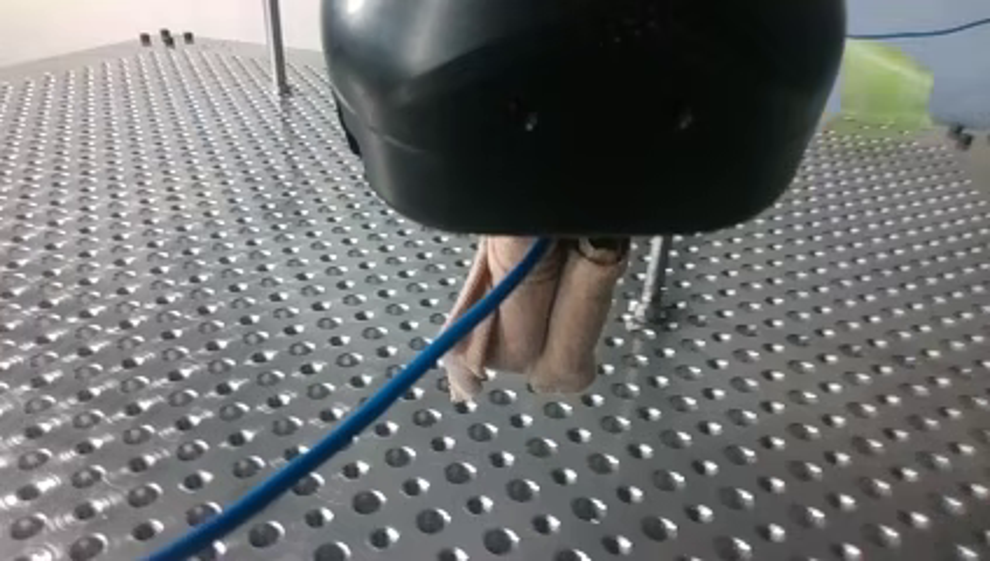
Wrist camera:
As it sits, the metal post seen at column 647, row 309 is 3.6 centimeters tall.
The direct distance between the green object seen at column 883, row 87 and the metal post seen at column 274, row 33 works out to 51.8 centimeters.
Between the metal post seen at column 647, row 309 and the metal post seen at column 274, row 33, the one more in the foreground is the metal post seen at column 647, row 309.
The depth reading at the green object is 62.3 centimeters.
